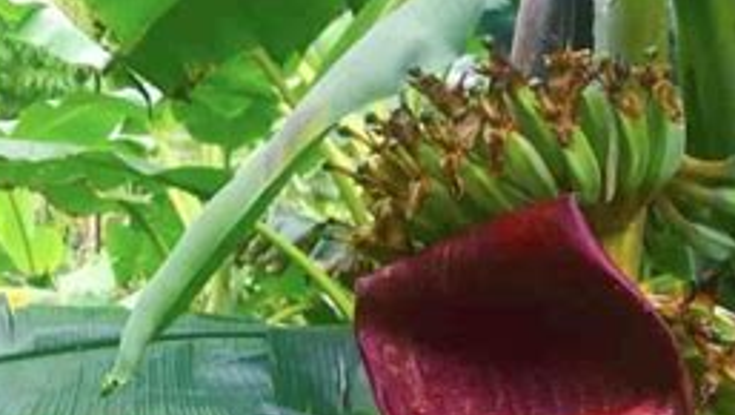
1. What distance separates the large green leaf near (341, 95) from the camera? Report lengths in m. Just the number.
1.47
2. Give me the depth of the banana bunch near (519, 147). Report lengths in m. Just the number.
1.59
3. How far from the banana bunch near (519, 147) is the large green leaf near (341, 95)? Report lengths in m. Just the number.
0.16
